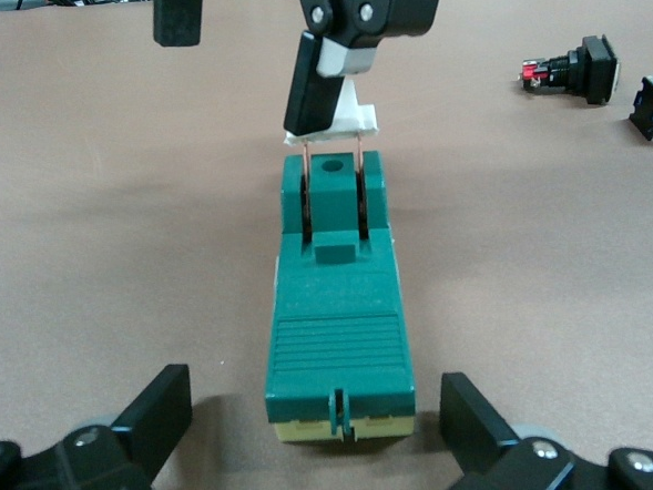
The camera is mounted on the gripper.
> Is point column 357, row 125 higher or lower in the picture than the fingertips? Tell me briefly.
Point column 357, row 125 is higher in the picture.
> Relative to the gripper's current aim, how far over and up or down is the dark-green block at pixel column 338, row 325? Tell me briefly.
0.3 inches right and 1.3 inches up, then it's aligned.
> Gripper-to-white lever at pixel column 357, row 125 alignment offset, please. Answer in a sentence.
You'd go 0.6 inches right and 4.2 inches up.
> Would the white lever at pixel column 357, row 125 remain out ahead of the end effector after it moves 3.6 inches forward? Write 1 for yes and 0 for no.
0
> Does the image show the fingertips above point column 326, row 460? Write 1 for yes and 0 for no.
1.
